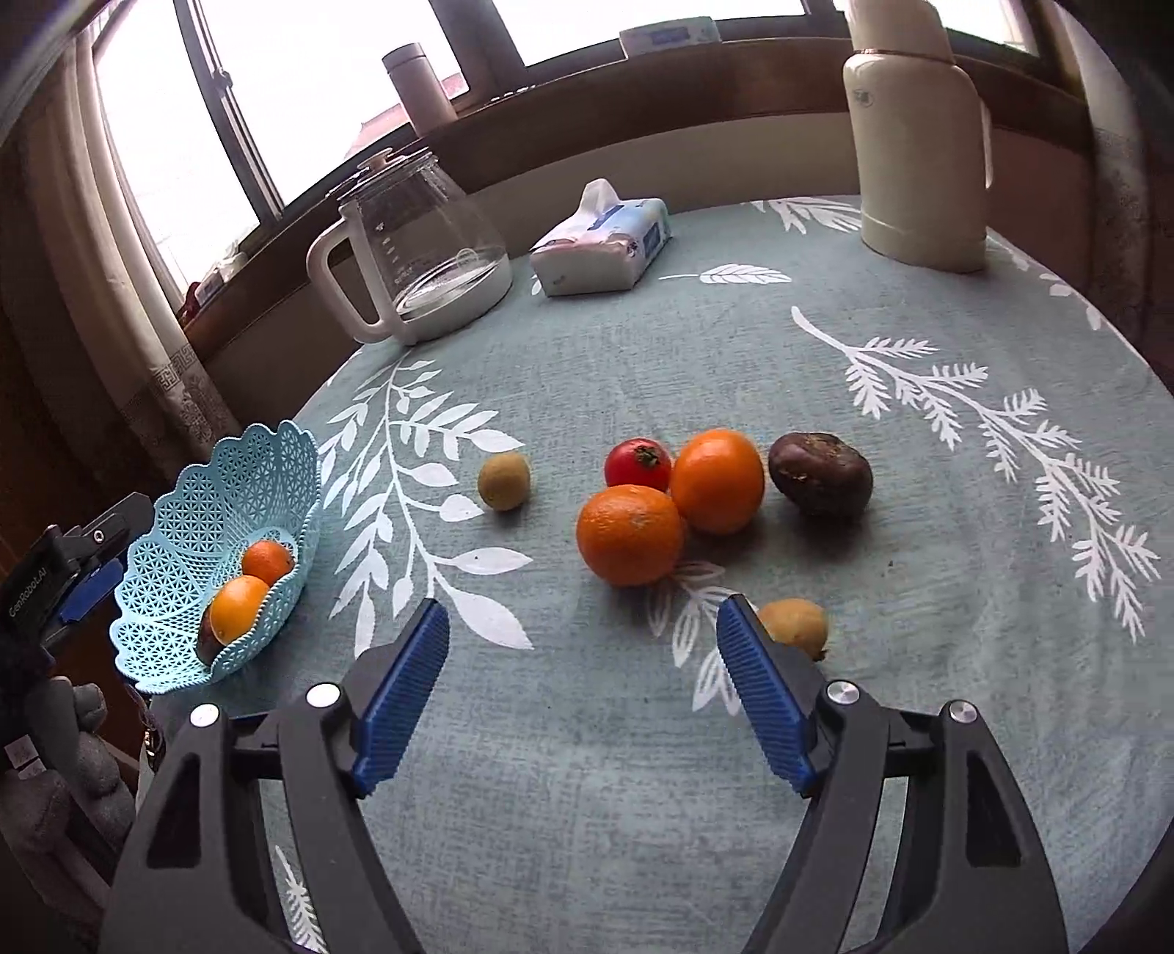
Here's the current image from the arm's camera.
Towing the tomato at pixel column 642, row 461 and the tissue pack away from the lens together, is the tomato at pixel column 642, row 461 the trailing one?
yes

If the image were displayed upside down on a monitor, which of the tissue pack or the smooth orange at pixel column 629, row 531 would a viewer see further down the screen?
the tissue pack

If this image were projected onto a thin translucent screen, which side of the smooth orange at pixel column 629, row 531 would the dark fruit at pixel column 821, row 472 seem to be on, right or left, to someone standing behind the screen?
left

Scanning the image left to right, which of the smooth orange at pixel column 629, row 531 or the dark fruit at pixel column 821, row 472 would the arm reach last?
the dark fruit

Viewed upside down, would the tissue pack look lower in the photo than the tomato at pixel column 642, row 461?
yes

